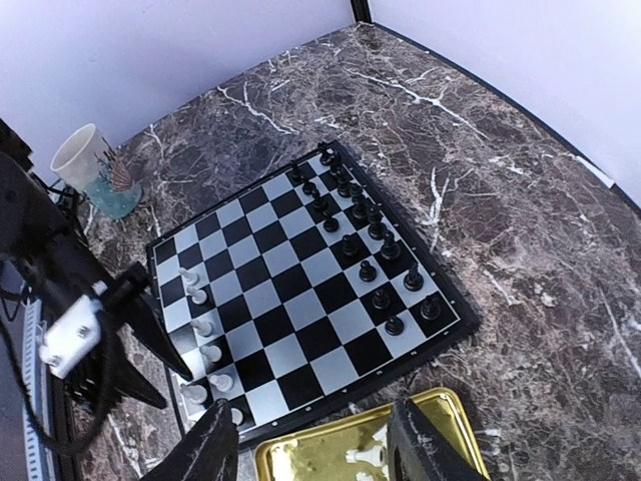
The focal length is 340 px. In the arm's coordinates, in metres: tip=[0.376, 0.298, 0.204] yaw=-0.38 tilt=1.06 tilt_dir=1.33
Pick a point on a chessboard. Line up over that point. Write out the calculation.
Chessboard: at (303, 296)
Where the gripper would land: (369, 433)
Gap right in the picture: about -0.052 m
Gap up in the picture: about 0.126 m
Picture right, in the arm's axes = (cos(yaw), sin(yaw)) = (cos(-0.38), sin(-0.38)) = (0.929, -0.371)
Picture up, in the arm's axes = (-sin(yaw), cos(yaw)) = (0.371, 0.929)
Move = gap right * picture right + gap up * picture up = -0.052 * (0.929, -0.371) + 0.126 * (0.371, 0.929) = (-0.002, 0.136) m
New position = tip + move = (0.376, 0.298) + (-0.002, 0.136) = (0.374, 0.434) m
Distance to move = sqrt((-0.002)^2 + 0.136^2) = 0.136 m
Lined up to begin with (within 0.02 m)? 0.136 >= 0.02, so no
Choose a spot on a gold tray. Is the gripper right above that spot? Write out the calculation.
Gold tray: at (310, 455)
Where the gripper would land: (369, 433)
Gap right in the picture: about -0.050 m
Gap up in the picture: about -0.017 m
Picture right, in the arm's axes = (cos(yaw), sin(yaw)) = (cos(-0.38), sin(-0.38)) = (0.929, -0.371)
Picture up, in the arm's axes = (-sin(yaw), cos(yaw)) = (0.371, 0.929)
Move = gap right * picture right + gap up * picture up = -0.050 * (0.929, -0.371) + (-0.017) * (0.371, 0.929) = (-0.053, 0.003) m
New position = tip + move = (0.376, 0.298) + (-0.053, 0.003) = (0.323, 0.301) m
Distance to move = sqrt((-0.053)^2 + 0.003^2) = 0.053 m
Lined up (within 0.02 m)? 0.053 >= 0.02, so no
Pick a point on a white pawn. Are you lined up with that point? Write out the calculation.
White pawn: at (223, 381)
Where the gripper would land: (369, 433)
Gap right in the picture: about -0.127 m
Gap up in the picture: about 0.047 m
Picture right, in the arm's axes = (cos(yaw), sin(yaw)) = (cos(-0.38), sin(-0.38)) = (0.929, -0.371)
Picture up, in the arm's axes = (-sin(yaw), cos(yaw)) = (0.371, 0.929)
Move = gap right * picture right + gap up * picture up = -0.127 * (0.929, -0.371) + 0.047 * (0.371, 0.929) = (-0.101, 0.091) m
New position = tip + move = (0.376, 0.298) + (-0.101, 0.091) = (0.275, 0.389) m
Distance to move = sqrt((-0.101)^2 + 0.091^2) = 0.136 m
Lined up (within 0.02 m)? 0.136 >= 0.02, so no
